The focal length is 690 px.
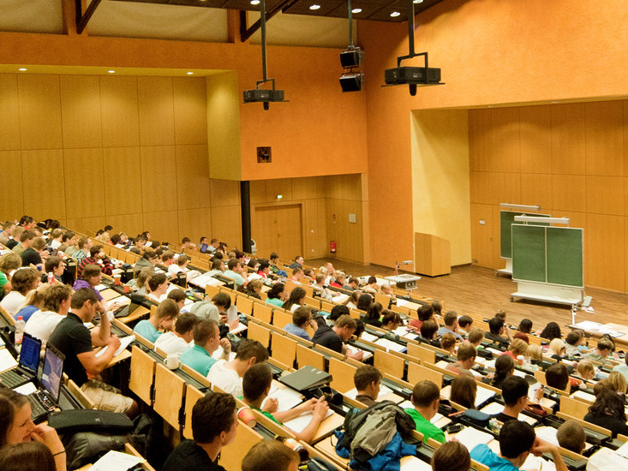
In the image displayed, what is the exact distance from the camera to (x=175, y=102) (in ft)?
56.5

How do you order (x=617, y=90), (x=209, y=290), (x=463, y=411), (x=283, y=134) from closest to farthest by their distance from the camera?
(x=463, y=411) → (x=209, y=290) → (x=617, y=90) → (x=283, y=134)

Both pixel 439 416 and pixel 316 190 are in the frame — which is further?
pixel 316 190

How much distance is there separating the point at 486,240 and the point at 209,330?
13.0m

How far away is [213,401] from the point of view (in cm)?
304

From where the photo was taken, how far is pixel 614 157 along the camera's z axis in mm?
13809

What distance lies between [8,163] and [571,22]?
39.9 feet

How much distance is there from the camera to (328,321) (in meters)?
7.60

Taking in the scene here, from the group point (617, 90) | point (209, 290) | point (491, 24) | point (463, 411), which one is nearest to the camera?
point (463, 411)

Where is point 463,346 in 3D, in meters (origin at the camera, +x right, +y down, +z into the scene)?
(1.45, 1.05, 6.61)

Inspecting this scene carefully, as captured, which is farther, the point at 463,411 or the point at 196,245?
the point at 196,245

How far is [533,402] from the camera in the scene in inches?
229

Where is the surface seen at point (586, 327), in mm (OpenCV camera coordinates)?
(4504, 1495, 11218)

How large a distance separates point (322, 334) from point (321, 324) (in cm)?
43

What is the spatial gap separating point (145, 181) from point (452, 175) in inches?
300

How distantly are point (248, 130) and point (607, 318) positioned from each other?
878 cm

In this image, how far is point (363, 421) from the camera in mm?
3934

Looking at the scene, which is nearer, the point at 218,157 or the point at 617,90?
the point at 617,90

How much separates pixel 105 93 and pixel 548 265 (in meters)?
10.8

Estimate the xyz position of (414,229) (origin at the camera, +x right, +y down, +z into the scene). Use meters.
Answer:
(2.46, -0.19, 16.58)

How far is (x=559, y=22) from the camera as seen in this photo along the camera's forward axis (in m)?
12.5

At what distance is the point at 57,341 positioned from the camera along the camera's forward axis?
4.69m

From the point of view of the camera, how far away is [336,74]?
57.5 ft
